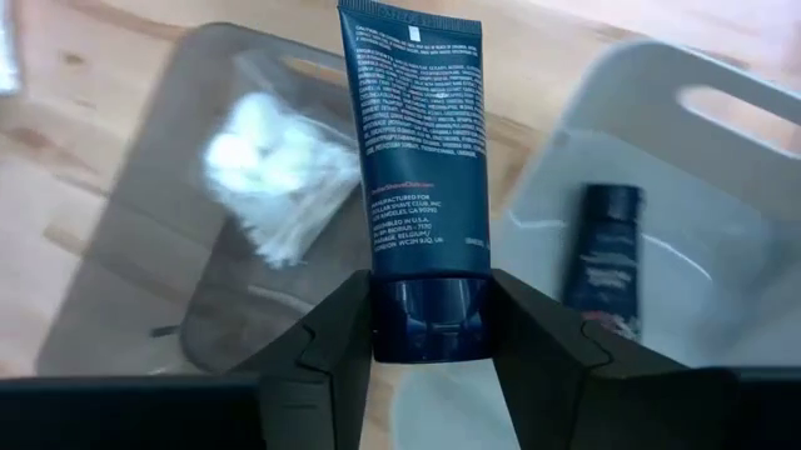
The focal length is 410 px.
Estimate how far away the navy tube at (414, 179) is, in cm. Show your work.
Actual size ≈ 3.0 cm
Endpoints: (363, 182), (486, 177)
Size in the image = √((486 − 363)² + (182 − 177)²) = 123 px
Depth = focal length × actual size ÷ size in the image = 410 × 3.0 ÷ 123 = 10.0 cm
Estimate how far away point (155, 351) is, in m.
0.265
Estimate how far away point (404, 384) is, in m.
0.236
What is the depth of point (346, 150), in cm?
23.1
